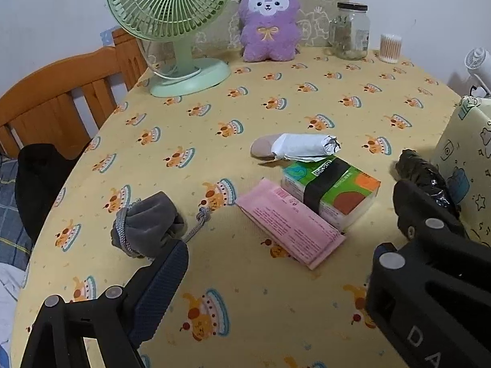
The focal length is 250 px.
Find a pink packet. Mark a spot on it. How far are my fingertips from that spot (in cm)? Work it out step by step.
Where the fingertips would meet: pixel (278, 238), depth: about 13.1 cm
Pink packet: pixel (290, 228), depth: about 19.1 cm
Ahead = object depth - fingertip depth = 19.1 - 13.1 = 6.0 cm
Right of the fingertips: about 1.0 cm
Down from the fingertips: about 0.8 cm
Total distance = sqrt(ahead^2 + right^2 + down^2) = sqrt(6.0^2 + 1.0^2 + 0.8^2) = 6.1 cm
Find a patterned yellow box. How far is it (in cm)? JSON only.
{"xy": [477, 174], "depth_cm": 15.9}
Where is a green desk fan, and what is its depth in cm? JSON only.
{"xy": [174, 1], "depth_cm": 27.1}
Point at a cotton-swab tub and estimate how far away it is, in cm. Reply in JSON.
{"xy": [391, 47], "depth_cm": 51.0}
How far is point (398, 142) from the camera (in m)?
0.284
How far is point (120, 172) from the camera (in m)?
0.259
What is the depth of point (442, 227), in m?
0.065
